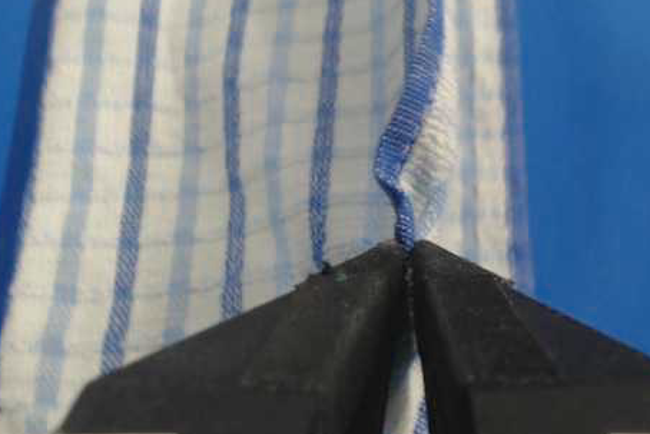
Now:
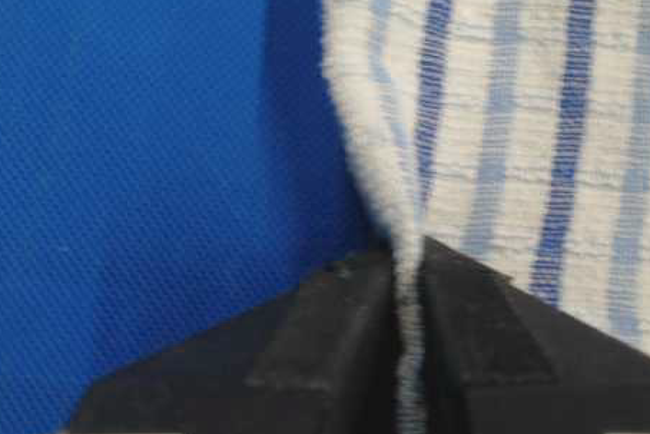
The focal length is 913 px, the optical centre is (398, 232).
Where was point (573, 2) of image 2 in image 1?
[183, 145]
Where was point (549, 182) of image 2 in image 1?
[169, 253]
